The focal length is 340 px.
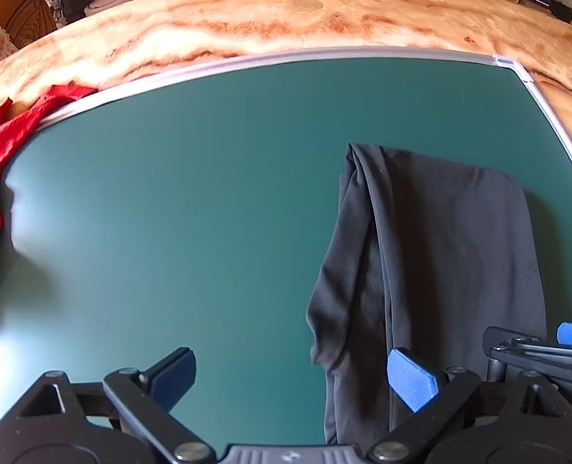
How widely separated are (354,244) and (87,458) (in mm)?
182

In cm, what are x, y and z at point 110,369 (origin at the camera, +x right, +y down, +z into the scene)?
(-12.1, 9.1, 19.6)

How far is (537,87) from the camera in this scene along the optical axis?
0.339 meters

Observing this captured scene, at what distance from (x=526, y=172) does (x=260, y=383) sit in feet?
0.983

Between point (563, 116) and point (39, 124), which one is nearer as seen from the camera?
point (39, 124)

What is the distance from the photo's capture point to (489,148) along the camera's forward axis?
0.890 feet

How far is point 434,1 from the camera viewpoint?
0.416 m

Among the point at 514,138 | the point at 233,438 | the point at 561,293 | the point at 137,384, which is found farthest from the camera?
the point at 514,138

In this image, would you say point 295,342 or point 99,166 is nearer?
point 295,342

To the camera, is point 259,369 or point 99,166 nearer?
point 259,369

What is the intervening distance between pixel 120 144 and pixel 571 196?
439 mm

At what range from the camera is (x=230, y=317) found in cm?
21.0

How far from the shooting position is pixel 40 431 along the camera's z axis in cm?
5.0

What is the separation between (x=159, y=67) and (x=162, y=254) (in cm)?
23.7

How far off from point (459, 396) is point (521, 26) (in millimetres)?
667

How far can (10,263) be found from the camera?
0.745 feet

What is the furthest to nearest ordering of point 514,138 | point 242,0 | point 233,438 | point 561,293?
point 242,0 → point 514,138 → point 561,293 → point 233,438

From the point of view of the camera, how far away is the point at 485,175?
23.4 cm

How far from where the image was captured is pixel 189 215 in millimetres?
239

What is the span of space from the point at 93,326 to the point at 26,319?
7.2 centimetres

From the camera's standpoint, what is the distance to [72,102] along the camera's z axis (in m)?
0.298

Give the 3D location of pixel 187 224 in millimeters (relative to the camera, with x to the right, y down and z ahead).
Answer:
(-70, -6, 236)

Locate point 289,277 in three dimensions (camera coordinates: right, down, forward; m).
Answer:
(0.002, 0.030, 0.222)
